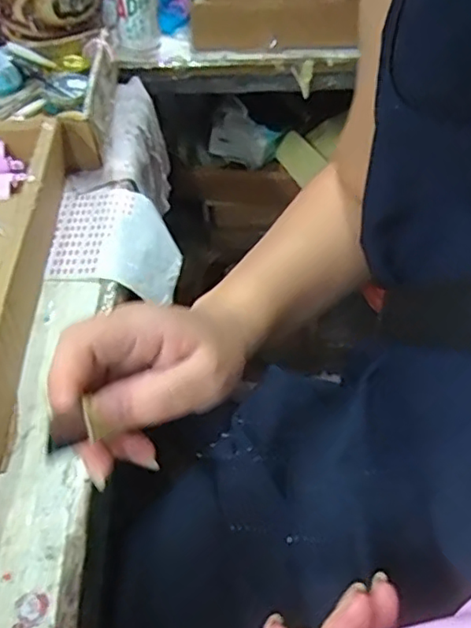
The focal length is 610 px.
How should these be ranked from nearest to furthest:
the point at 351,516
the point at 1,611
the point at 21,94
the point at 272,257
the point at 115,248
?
the point at 1,611, the point at 351,516, the point at 272,257, the point at 115,248, the point at 21,94

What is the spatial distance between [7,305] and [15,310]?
0.018 meters

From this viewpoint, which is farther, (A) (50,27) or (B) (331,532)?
(A) (50,27)

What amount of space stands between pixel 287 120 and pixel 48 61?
0.496 meters

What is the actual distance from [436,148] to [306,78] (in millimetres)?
530

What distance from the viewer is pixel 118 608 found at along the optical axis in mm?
407

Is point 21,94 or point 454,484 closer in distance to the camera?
point 454,484

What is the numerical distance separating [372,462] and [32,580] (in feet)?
0.600

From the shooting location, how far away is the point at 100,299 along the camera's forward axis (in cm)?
43.9

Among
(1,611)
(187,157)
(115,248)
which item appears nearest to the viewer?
(1,611)

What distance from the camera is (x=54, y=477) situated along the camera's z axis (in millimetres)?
346

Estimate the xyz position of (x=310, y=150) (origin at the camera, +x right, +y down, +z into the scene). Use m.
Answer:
(0.122, -0.264, 0.987)

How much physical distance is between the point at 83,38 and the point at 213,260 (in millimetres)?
432

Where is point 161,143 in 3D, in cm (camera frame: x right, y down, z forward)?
(-8.7, -20.0, 71.2)

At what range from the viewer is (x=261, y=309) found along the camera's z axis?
1.155 feet

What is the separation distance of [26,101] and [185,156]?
1.207 feet

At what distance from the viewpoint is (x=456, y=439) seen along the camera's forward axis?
26.1cm

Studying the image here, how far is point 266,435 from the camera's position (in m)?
0.459

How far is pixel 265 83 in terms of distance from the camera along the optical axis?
717 millimetres

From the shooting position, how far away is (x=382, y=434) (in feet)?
1.072

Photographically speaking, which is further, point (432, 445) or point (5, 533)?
point (5, 533)

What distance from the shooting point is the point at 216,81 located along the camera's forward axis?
714 mm

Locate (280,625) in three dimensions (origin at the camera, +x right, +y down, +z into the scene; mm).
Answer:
(16, 115, 235)
